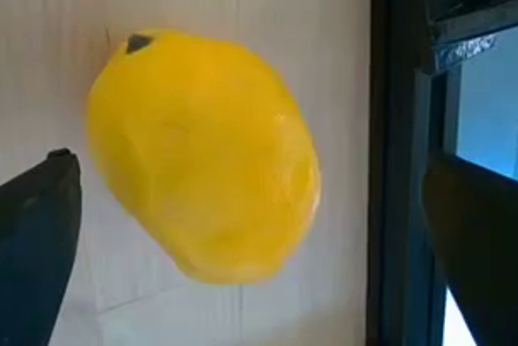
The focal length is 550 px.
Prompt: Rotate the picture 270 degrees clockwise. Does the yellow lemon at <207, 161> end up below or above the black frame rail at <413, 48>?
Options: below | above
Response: below

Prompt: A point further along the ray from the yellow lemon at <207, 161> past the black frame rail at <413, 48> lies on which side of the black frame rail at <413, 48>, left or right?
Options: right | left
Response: right

